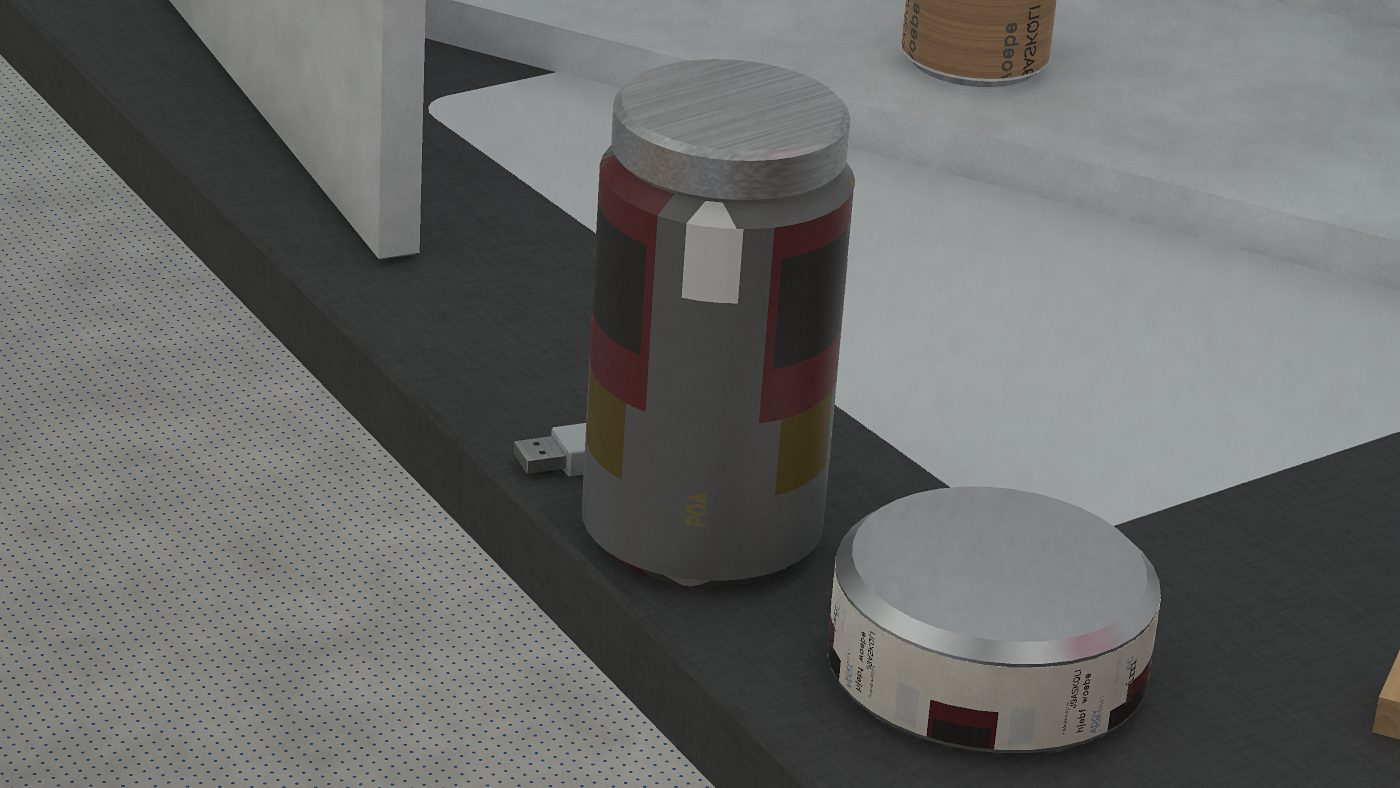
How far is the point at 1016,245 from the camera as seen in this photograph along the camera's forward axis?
44.78 inches

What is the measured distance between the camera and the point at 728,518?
3.021 feet

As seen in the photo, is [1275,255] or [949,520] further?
[1275,255]

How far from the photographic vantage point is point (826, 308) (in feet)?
2.974

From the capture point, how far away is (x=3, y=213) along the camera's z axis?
2616 millimetres

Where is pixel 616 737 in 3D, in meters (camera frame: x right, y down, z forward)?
(-0.050, 0.206, 2.051)

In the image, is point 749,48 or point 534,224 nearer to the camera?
point 534,224

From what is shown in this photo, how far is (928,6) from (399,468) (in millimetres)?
1166

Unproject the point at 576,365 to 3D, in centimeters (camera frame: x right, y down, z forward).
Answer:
(-3.8, -0.9, 104.6)

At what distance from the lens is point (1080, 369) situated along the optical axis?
3.488ft

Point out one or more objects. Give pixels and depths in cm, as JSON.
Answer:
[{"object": "can", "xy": [993, 621], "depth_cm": 86.6}]

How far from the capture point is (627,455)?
0.921 meters

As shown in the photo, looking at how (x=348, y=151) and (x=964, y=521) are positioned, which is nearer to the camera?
(x=964, y=521)

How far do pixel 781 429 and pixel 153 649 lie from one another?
125.1 cm

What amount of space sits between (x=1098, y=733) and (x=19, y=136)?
199.2cm

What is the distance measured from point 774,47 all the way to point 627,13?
0.058m

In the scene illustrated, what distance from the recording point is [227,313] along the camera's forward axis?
8.188 feet

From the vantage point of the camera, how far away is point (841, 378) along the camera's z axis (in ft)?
3.439
